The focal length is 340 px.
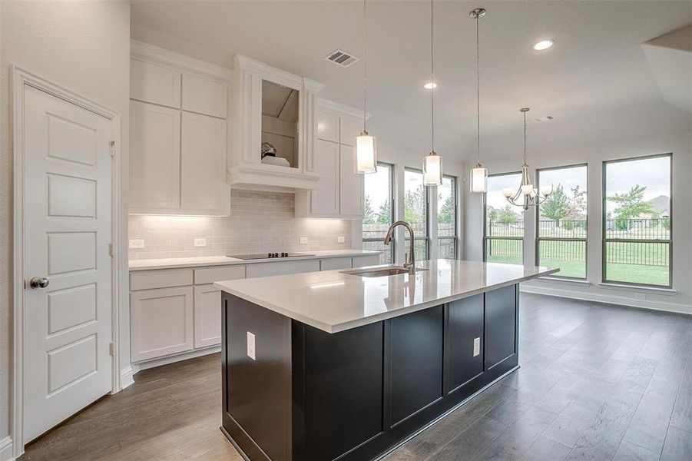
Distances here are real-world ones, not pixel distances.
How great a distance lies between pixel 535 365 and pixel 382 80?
3407mm

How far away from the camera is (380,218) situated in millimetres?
5918

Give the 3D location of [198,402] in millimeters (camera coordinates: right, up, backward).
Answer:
(-1080, -1257, -2479)

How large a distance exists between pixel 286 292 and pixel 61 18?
7.51 ft

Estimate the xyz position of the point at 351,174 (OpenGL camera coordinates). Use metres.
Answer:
(0.08, 0.82, -4.89)

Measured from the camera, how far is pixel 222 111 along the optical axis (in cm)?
365

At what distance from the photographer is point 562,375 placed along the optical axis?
294cm

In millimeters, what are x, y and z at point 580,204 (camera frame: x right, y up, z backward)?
(4205, 462, -6074)

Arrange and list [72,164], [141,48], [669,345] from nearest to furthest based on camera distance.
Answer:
[72,164]
[141,48]
[669,345]

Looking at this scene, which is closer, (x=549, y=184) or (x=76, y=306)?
(x=76, y=306)

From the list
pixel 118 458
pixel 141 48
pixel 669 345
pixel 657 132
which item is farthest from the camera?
pixel 657 132

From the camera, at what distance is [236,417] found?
2006 millimetres

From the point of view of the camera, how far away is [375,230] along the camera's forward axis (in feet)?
19.2

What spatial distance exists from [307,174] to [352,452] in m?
2.97

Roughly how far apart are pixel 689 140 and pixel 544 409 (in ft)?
16.8

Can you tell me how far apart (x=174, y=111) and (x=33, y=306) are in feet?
6.87

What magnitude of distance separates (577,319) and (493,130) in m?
3.35

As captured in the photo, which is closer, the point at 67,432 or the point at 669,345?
the point at 67,432

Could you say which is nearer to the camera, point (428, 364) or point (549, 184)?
point (428, 364)

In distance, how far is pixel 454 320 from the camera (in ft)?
7.69

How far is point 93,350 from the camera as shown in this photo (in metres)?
2.45

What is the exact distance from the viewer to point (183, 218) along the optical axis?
3656 mm

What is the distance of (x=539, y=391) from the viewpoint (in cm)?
265
